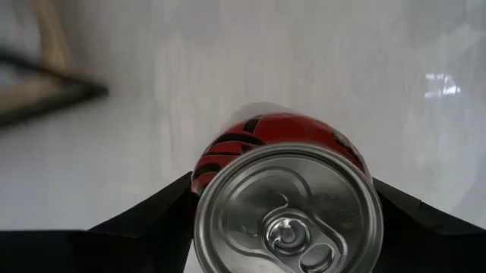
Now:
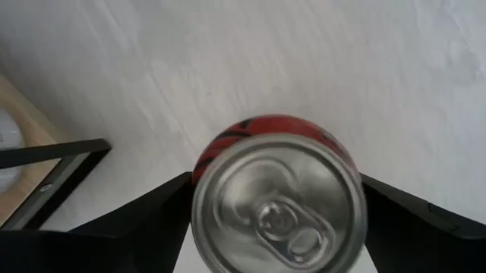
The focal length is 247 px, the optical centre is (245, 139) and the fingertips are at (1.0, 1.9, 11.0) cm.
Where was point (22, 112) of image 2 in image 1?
[45, 18]
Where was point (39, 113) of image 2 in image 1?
[60, 28]
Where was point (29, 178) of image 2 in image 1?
[26, 89]
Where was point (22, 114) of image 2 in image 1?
[45, 20]
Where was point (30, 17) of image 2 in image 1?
out of view
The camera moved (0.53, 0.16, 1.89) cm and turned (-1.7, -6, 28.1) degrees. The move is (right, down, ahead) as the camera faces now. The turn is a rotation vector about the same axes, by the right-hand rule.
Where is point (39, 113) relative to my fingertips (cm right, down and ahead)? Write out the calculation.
Same point in image 1: (60, 28)
Lens distortion: small
Corrected for the turn = (60, 28) rotated by (1.7, 6, -28.1) degrees = (67, 116)
Shift in x = 67 - 39 = 28 px
Pixels from centre = 67 - 245 = -178 px
Depth = (focal length × move right - pixels from centre × move ahead) / shift = (247 × 0.53 - (-178) × 1.89) / 28 = (130.91 - (-336.42)) / 28 = 467.33 / 28 = 16.7 cm
Right of the camera ≈ -14.1 cm
Down from the camera ≈ -1.8 cm
From the fingertips = (right, down, depth) - fingertips = (-14.1, -1.8, 16.7) - (1.0, 1.9, 11.0) = (-15.1, -3.7, 5.7) cm
Would closing now pinch that exact spot? no
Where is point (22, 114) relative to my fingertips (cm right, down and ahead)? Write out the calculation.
Same point in image 1: (45, 20)
Lens distortion: small
Corrected for the turn = (45, 20) rotated by (1.7, 6, -28.1) degrees = (52, 116)
Shift in x = 52 - 22 = 30 px
Pixels from centre = 52 - 245 = -193 px
Depth = (focal length × move right - pixels from centre × move ahead) / shift = (247 × 0.53 - (-193) × 1.89) / 30 = (130.91 - (-364.77)) / 30 = 495.68 / 30 = 16.5 cm
Right of the camera ≈ -15.1 cm
Down from the camera ≈ -1.7 cm
From the fingertips = (right, down, depth) - fingertips = (-15.1, -1.7, 16.5) - (1.0, 1.9, 11.0) = (-16.1, -3.6, 5.5) cm
Would closing now pinch that exact spot? no
